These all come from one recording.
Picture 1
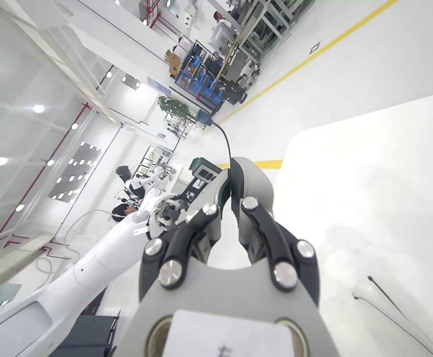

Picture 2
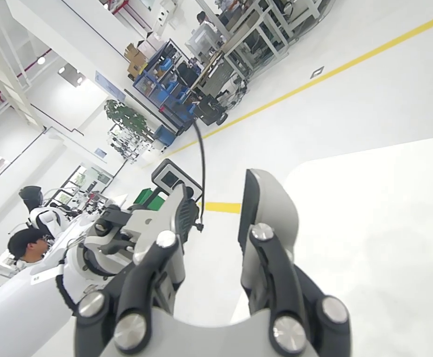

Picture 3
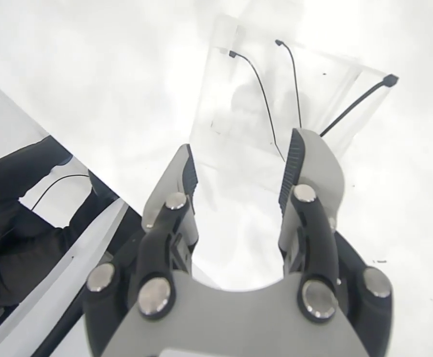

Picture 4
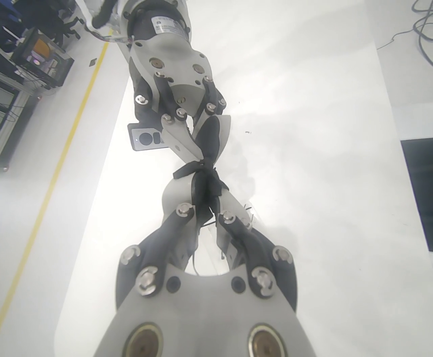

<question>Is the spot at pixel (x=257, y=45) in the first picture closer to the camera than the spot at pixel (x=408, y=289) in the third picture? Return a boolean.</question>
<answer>False</answer>
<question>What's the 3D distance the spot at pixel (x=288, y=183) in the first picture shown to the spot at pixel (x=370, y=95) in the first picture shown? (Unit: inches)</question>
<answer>~47.5 inches</answer>
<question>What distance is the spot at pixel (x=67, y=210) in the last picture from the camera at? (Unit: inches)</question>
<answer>~56.8 inches</answer>
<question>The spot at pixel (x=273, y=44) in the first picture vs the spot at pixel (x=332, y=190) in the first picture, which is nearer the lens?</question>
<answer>The spot at pixel (x=332, y=190) in the first picture</answer>
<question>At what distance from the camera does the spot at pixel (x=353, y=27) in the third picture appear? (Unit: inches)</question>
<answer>~4.3 inches</answer>
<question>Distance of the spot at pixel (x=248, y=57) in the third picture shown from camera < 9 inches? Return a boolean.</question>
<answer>True</answer>
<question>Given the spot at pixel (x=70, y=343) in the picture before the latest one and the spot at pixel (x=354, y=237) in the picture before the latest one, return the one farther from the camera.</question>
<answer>The spot at pixel (x=70, y=343) in the picture before the latest one</answer>
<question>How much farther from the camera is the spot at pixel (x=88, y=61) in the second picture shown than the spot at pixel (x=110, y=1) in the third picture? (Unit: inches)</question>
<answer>158.8 inches</answer>
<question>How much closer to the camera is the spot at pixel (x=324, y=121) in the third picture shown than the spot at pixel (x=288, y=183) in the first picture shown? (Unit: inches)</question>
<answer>12.6 inches</answer>
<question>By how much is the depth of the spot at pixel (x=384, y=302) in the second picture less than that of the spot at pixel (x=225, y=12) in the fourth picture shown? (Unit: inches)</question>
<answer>6.2 inches</answer>
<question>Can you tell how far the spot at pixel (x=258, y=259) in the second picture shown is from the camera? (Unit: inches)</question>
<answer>~3.3 inches</answer>
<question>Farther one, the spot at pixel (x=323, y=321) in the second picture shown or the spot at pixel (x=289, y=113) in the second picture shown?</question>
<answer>The spot at pixel (x=289, y=113) in the second picture shown</answer>
